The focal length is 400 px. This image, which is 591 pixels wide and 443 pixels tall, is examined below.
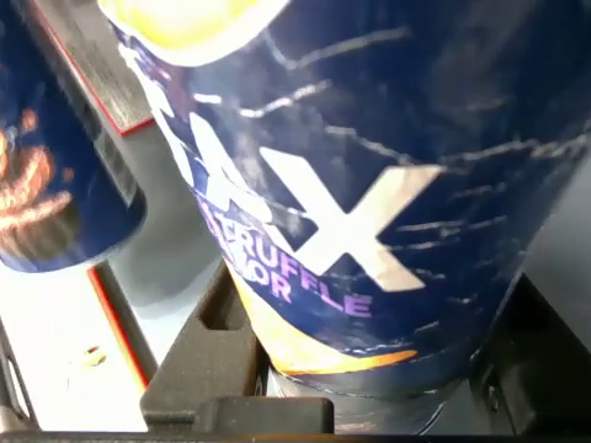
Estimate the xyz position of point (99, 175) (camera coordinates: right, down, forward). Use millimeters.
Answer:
(-82, -20, 178)

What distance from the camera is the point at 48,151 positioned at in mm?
159

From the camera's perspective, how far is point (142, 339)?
8.54 inches

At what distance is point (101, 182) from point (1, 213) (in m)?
0.036

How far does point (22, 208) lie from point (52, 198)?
10 millimetres

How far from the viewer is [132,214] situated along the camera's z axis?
196 mm

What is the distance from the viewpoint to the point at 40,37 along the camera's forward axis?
14.5cm

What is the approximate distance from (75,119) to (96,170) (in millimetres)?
22

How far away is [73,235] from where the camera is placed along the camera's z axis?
0.586ft

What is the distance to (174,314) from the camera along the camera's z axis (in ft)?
0.728

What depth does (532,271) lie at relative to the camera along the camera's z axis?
7.99 inches

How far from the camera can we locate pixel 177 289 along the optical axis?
0.759ft

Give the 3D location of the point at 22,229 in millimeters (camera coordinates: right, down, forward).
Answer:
(-107, 3, 169)

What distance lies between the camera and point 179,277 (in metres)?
0.235

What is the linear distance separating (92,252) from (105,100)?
149 mm

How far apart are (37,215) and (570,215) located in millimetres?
262

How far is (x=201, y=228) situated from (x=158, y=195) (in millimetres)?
46

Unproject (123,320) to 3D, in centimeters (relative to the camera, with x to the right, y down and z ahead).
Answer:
(-9.2, 5.3, 22.5)
